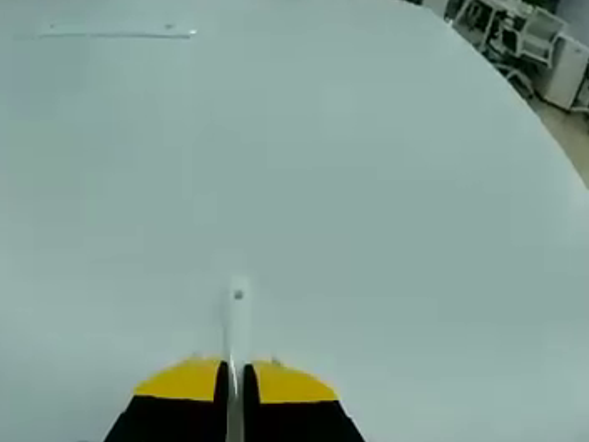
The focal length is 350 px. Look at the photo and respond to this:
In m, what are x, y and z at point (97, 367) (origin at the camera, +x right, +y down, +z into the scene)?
(-0.074, 0.060, 0.114)

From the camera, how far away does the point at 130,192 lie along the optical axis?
0.179 m

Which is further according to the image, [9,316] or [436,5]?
[436,5]

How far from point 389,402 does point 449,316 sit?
0.056 metres

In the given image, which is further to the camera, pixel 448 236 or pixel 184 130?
pixel 184 130

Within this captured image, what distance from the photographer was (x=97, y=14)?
40.9cm

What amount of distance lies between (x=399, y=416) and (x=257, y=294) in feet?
0.269

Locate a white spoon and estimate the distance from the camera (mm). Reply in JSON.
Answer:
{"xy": [236, 314], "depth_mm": 144}

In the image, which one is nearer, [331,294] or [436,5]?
[331,294]

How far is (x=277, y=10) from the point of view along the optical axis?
18.60 inches

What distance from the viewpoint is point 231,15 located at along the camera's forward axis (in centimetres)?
42.4

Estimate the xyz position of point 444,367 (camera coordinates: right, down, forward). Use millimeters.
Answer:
(70, 66, 141)

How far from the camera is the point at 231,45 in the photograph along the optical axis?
34.1 cm

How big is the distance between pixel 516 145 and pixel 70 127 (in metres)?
0.394

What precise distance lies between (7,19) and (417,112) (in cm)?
71.1

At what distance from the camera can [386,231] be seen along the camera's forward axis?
0.627ft

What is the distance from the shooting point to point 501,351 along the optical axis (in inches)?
5.86

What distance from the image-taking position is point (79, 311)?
12.8 centimetres
